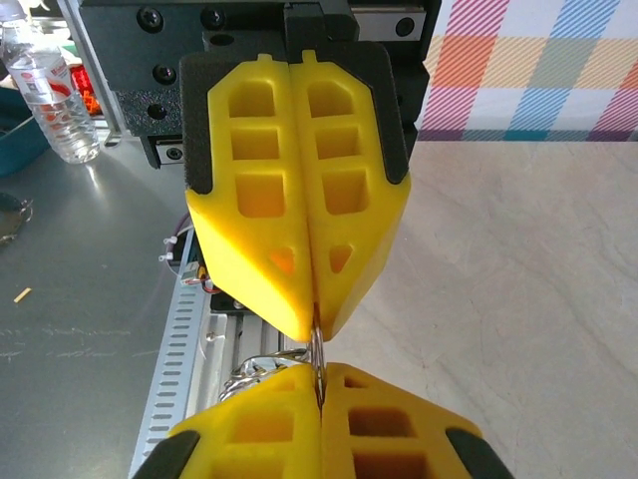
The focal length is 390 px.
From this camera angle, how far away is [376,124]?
9.3cm

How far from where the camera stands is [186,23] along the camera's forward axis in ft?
0.353

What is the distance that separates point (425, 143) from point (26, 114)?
704 mm

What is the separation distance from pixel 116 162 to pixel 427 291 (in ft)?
1.733

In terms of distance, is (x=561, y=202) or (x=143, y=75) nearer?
(x=143, y=75)

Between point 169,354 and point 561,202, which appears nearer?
point 169,354

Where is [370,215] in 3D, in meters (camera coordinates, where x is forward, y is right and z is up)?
(0.086, 0.012, 0.006)

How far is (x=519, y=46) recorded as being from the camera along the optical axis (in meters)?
0.649

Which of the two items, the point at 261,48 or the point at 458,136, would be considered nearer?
the point at 261,48

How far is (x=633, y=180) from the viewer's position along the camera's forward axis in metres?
0.653

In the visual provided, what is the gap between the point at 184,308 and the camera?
46.1 centimetres

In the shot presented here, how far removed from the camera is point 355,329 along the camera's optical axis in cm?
45.0

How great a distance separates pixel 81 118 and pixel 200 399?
0.479m

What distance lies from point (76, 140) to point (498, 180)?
2.235 ft

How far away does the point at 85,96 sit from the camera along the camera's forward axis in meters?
0.748

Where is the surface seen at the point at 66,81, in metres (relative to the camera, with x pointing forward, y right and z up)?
(0.563, -0.360, 0.232)

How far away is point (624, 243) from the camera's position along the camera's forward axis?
0.553 meters

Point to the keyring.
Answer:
(316, 352)
